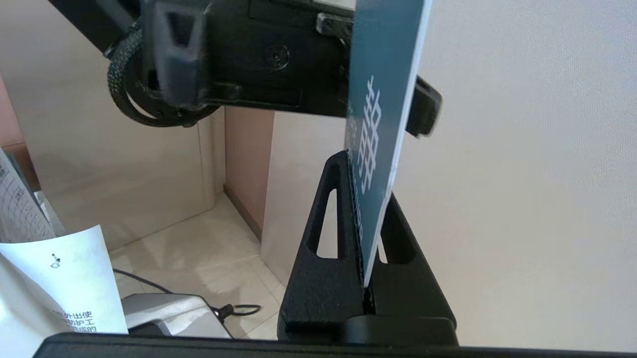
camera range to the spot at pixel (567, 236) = 31.1cm.
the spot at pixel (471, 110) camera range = 33.9cm.
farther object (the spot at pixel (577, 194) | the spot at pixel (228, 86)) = The spot at pixel (577, 194).
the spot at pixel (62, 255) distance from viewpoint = 20.3cm.
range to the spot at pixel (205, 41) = 12.3cm.
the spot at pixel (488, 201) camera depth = 36.1cm.
